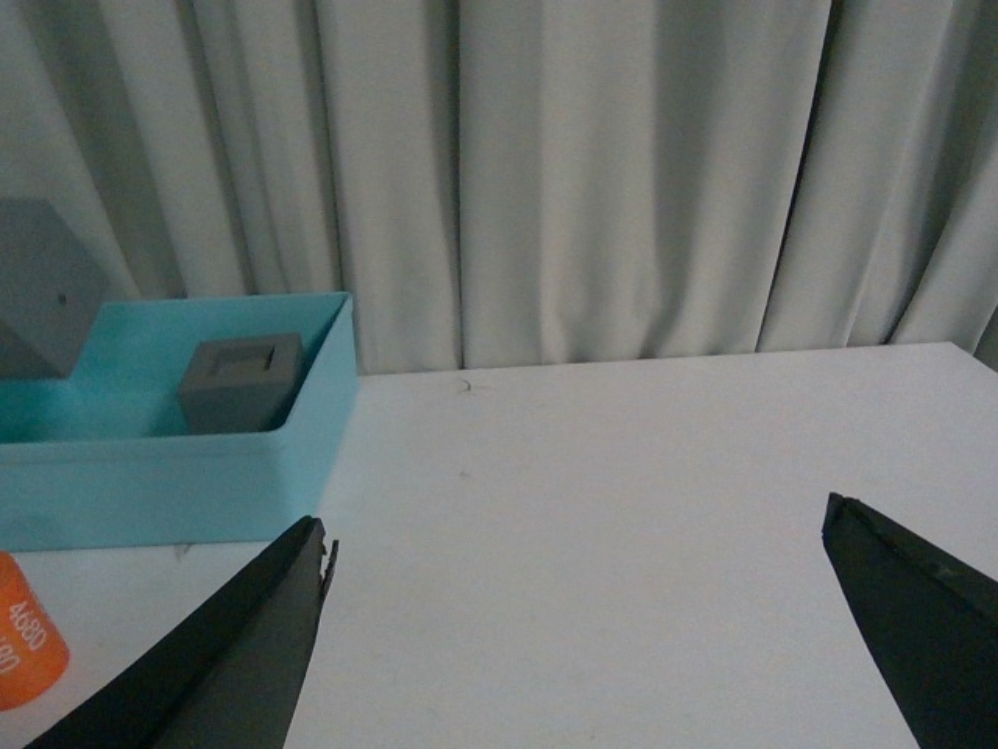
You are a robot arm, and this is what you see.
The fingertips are 27 cm off the table.
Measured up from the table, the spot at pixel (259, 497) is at 5 cm.
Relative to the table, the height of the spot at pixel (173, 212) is 19 cm.
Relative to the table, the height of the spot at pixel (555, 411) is 0 cm.
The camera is 34 cm above the table.
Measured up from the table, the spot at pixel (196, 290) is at 11 cm.
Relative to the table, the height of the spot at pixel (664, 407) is 0 cm.
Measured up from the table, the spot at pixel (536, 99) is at 27 cm.
